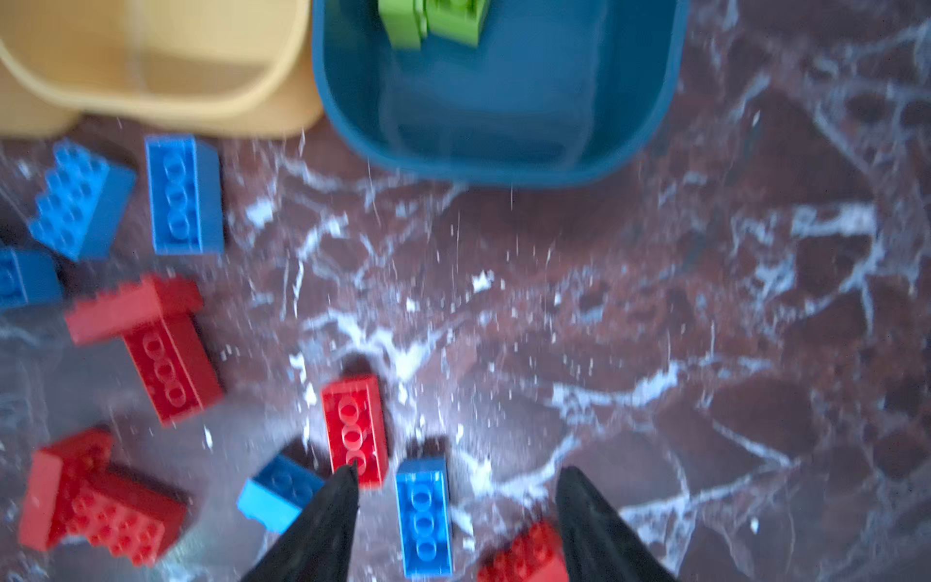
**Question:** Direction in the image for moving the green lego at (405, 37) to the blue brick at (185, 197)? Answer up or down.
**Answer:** Down

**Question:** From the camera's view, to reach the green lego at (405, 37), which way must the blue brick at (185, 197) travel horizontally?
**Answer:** Right

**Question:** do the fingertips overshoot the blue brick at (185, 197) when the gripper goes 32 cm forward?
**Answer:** Yes

